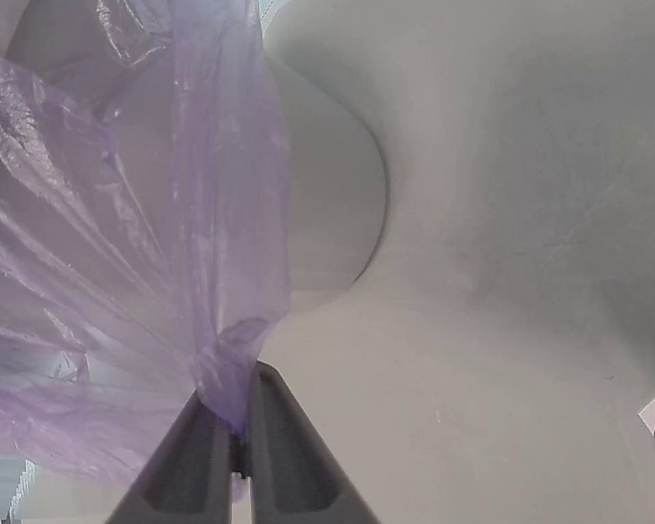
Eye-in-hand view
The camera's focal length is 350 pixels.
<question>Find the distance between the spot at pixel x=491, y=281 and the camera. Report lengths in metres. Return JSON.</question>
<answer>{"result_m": 0.21}</answer>
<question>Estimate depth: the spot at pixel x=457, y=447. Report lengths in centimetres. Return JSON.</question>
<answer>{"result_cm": 20}</answer>
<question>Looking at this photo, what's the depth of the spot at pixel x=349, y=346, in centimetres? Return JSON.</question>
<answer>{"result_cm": 26}</answer>
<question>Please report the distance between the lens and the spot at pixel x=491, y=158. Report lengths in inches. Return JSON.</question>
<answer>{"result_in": 8}</answer>
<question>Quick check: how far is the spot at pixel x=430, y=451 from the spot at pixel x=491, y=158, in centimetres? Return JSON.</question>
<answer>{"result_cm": 18}</answer>
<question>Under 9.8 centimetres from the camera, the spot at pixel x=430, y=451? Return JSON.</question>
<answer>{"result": false}</answer>
